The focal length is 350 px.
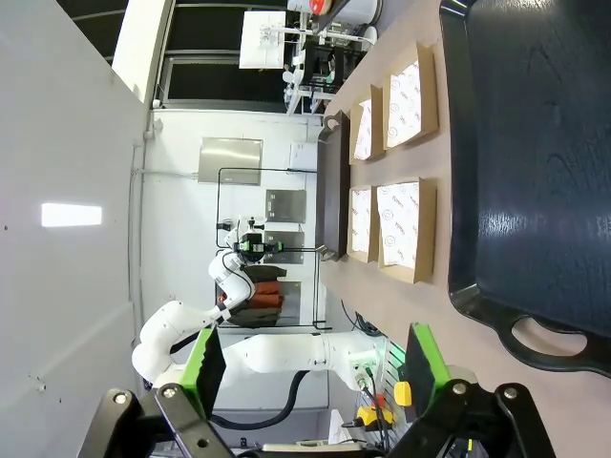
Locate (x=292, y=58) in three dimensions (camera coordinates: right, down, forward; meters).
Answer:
(-0.141, -1.839, 3.246)

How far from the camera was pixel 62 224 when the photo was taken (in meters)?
2.27

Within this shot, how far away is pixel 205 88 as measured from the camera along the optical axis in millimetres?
4424

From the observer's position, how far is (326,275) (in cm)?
107.1

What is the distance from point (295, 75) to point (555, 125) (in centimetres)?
310.6

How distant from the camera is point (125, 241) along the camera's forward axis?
362.6 centimetres

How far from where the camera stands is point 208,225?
4.31m

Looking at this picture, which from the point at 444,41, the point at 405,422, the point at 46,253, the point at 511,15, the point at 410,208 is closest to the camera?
the point at 511,15

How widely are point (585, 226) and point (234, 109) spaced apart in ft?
15.58

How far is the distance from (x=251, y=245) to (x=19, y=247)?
6.025 feet

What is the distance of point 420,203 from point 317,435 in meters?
4.62

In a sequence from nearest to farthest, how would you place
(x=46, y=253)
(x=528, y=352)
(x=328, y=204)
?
(x=528, y=352) → (x=328, y=204) → (x=46, y=253)

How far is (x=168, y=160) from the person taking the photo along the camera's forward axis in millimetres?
4233

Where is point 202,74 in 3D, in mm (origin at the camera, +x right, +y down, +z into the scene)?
(-1473, -2312, 4418)

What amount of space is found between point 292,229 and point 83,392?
3.12 meters

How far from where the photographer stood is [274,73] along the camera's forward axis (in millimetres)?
4564

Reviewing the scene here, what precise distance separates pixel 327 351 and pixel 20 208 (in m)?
2.14

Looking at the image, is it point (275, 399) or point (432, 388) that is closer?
point (432, 388)

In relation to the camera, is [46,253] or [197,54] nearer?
[46,253]

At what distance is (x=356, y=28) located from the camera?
3.28 metres

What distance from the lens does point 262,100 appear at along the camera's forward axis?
14.908 feet

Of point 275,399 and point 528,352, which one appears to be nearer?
point 528,352

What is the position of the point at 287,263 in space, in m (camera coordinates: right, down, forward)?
(-0.234, 0.338, 4.378)
